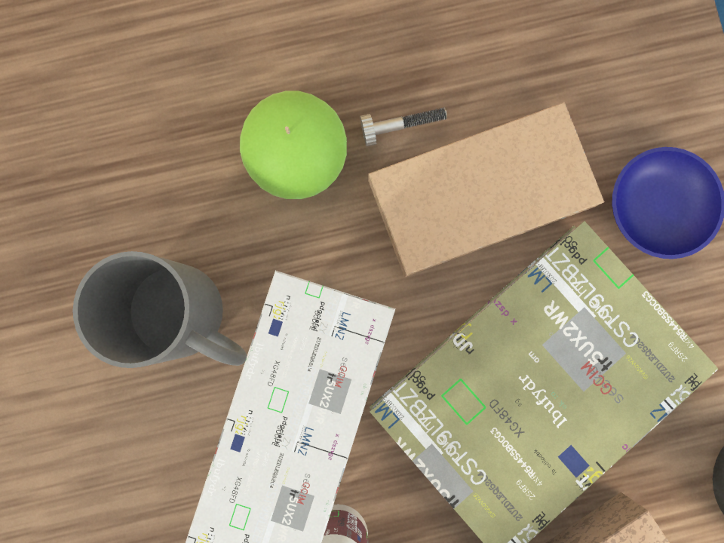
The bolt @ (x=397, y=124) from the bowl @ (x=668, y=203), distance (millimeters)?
roughly 222 millimeters
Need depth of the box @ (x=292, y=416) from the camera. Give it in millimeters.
roughly 325 millimeters
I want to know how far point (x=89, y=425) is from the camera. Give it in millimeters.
roughly 521 millimeters
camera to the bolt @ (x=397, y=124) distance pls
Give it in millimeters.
roughly 520 millimeters
